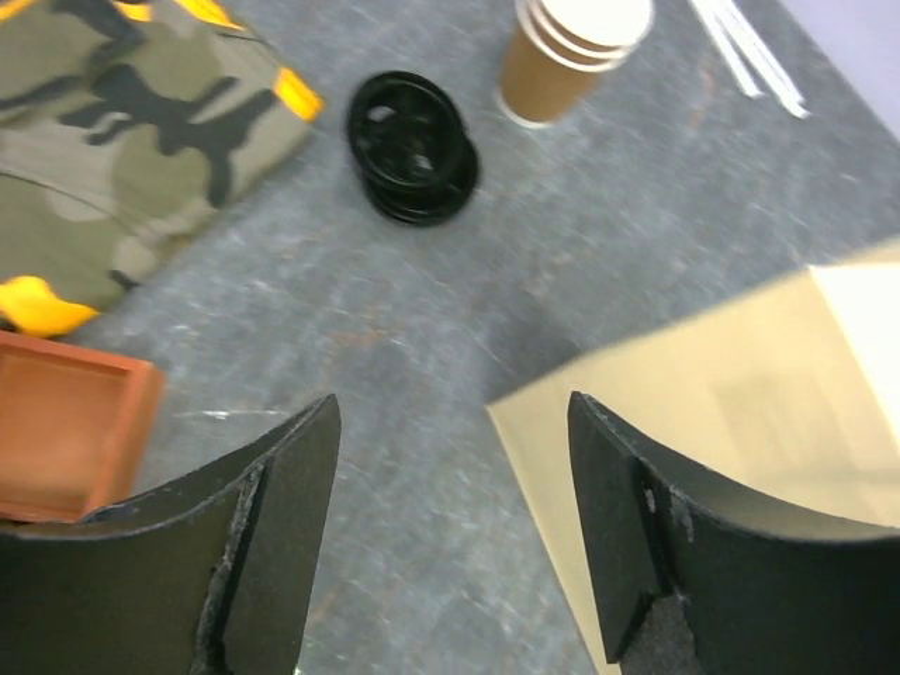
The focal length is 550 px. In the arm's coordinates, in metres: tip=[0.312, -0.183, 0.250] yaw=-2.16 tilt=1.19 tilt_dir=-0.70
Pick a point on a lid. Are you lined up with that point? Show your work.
Lid: pixel (601, 21)
Going straight down, the gripper lands at: (364, 468)
Gap right in the image ≈ 0.133 m
Gap up in the image ≈ 0.289 m
Image right, in the arm's axes = (cos(yaw), sin(yaw)) = (cos(-2.16), sin(-2.16)) = (-0.556, -0.831)
Image up, in the arm's axes = (-sin(yaw), cos(yaw)) = (0.831, -0.556)
Move = gap right * image right + gap up * image up = 0.133 * (-0.556, -0.831) + 0.289 * (0.831, -0.556) = (0.166, -0.271) m
Target = tip + move = (0.312, -0.183) + (0.166, -0.271) = (0.478, -0.454) m
Length of the move = sqrt(0.166^2 + (-0.271)^2) = 0.318 m
Lined up (within 0.02 m)? 0.318 >= 0.02, so no
